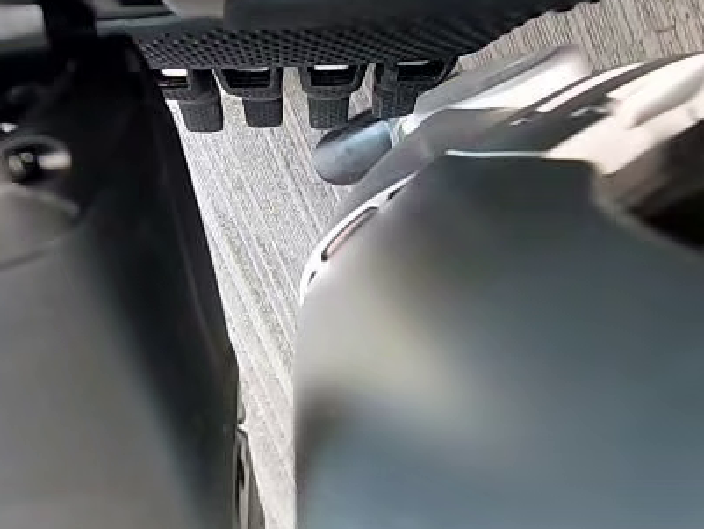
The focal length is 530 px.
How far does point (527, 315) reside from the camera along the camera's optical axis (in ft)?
0.27

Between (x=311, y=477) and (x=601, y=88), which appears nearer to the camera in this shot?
(x=311, y=477)

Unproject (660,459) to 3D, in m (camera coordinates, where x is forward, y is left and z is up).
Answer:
(0.071, -0.036, -0.023)

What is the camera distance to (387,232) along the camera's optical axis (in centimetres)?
13.8

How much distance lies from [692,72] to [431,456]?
17.1 cm

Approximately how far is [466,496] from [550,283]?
3.4 cm

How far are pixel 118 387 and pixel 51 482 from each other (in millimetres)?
12

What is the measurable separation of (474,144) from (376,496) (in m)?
0.12

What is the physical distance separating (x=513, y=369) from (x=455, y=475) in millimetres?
17

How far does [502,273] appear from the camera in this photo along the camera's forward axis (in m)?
0.09

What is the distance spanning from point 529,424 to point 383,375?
2.1cm

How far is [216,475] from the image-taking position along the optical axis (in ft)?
0.23

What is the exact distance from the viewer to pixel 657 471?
6.9 cm

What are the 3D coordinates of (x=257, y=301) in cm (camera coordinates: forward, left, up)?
(65.3, 11.7, -4.6)

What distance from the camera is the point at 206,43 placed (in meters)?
0.08

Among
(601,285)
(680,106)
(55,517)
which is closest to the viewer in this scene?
(55,517)

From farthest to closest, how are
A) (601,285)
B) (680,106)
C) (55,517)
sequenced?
1. (680,106)
2. (601,285)
3. (55,517)

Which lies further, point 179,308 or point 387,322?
point 387,322

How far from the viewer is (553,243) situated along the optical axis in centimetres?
8.8

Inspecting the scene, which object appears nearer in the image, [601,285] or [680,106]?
[601,285]

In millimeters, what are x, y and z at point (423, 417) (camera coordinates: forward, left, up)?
(74, -9, -20)

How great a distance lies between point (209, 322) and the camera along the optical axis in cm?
7.1

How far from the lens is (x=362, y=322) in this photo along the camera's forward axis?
0.307 ft
